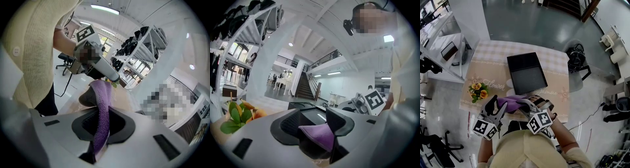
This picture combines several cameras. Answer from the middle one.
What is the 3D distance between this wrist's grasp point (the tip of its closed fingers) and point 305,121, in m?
0.149

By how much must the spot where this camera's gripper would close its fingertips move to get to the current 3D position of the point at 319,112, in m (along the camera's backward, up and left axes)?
(-0.221, -0.154, -0.033)

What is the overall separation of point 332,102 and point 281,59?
21.142 ft

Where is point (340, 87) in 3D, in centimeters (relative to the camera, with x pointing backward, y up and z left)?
(-321.7, -24.0, -183.4)

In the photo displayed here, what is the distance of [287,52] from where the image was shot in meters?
4.866

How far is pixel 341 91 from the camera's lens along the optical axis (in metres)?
3.057

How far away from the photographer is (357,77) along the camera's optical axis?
2.461 m

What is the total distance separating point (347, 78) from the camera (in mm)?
2974

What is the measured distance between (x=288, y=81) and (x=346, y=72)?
12.214 ft

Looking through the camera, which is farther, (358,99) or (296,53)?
(296,53)

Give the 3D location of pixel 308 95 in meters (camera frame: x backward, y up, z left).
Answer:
(-3.304, -0.793, 0.420)

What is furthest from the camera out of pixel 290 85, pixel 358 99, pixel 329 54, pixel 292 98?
pixel 329 54

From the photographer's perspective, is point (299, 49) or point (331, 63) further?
point (299, 49)

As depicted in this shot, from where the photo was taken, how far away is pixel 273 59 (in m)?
0.642

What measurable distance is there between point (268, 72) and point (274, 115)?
3.079 ft

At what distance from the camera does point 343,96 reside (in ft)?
8.625

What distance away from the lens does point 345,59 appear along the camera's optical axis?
2.054 meters

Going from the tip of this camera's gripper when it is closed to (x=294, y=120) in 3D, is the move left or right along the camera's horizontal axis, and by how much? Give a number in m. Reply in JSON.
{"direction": "left", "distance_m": 0.041}

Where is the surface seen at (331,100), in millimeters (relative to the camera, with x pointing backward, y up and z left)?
(-3060, -1041, -1117)

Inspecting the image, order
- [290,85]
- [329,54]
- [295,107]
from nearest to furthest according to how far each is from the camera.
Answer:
[295,107] → [290,85] → [329,54]

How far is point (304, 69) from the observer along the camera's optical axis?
611.2cm

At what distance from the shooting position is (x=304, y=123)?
19.6cm

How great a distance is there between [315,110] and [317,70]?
4.143 meters

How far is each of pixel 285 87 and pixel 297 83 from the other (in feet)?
2.060

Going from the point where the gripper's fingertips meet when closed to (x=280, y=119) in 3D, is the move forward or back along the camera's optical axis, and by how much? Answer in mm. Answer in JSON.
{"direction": "back", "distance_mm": 62}

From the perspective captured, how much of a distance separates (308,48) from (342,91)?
5.190 meters

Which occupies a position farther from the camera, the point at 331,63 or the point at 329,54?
the point at 329,54
